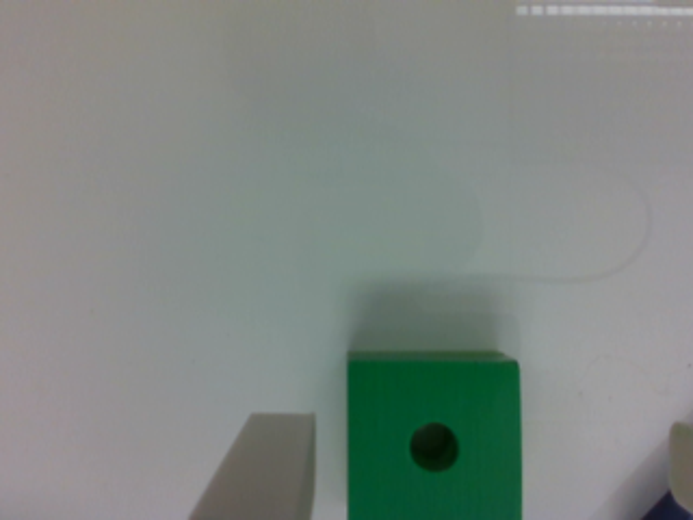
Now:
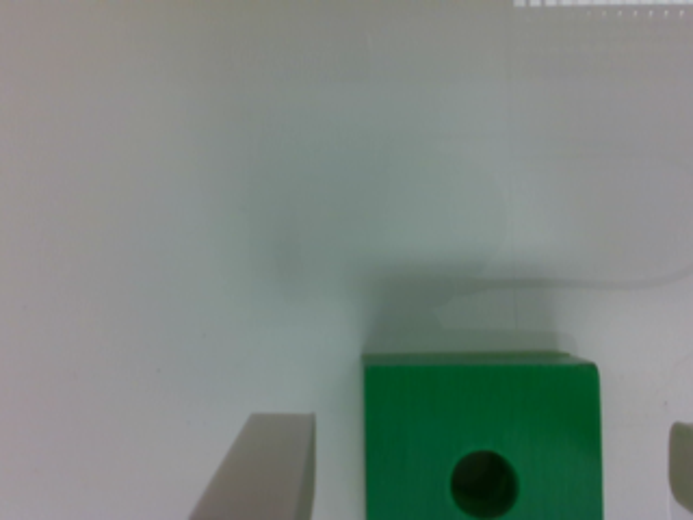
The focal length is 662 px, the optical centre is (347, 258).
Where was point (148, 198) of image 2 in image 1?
[188, 228]
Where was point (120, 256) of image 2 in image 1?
[166, 272]
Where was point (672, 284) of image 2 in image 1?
[585, 303]
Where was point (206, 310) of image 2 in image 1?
[231, 314]
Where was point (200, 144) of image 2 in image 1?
[229, 188]
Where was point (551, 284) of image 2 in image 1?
[492, 300]
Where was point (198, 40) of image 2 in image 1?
[229, 109]
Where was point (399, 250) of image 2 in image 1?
[378, 272]
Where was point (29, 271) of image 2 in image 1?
[98, 282]
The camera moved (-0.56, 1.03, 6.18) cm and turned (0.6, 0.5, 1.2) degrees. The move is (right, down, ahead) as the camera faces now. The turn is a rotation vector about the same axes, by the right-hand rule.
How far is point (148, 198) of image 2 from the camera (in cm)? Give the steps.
Match in image 1: (188, 228)
Lens distortion: small
With the camera's turn undone = (188, 228) rotated by (-0.6, -0.5, -1.2) degrees = (181, 238)
Shift in y = 238 − 198 = 40 px
Pixels from centre = 238 − 258 = -20 px
Depth = (focal length × move down − pixels from centre × move ahead) ÷ shift = (662 × 1.03 − (-20) × 6.18) ÷ 40 = (681.86 − (-123.6)) ÷ 40 = 805.46 ÷ 40 = 20.1 cm
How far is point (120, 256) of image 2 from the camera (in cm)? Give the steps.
Match in image 1: (166, 272)
Lens distortion: small
With the camera's turn undone = (166, 272) rotated by (-0.6, -0.5, -1.2) degrees = (160, 283)
Shift in x = 160 − 120 = 40 px
Pixels from centre = 160 − 347 = -187 px
Depth = (focal length × move right − pixels from centre × move ahead) ÷ shift = (662 × (-0.56) − (-187) × 6.18) ÷ 40 = (-370.72 − (-1155.66)) ÷ 40 = 784.94 ÷ 40 = 19.6 cm
